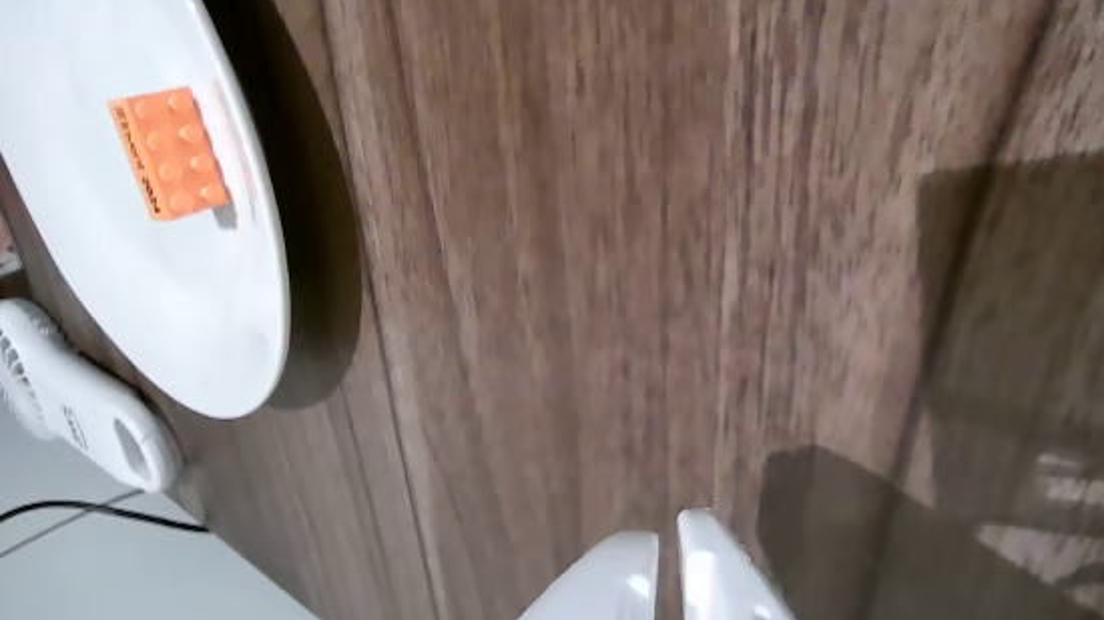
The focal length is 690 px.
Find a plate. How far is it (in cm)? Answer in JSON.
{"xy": [105, 21], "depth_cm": 22.1}
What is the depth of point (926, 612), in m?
0.127
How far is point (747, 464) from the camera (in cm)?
13.9
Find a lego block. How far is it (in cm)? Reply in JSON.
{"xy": [157, 125], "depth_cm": 19.2}
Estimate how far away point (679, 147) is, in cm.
12.3
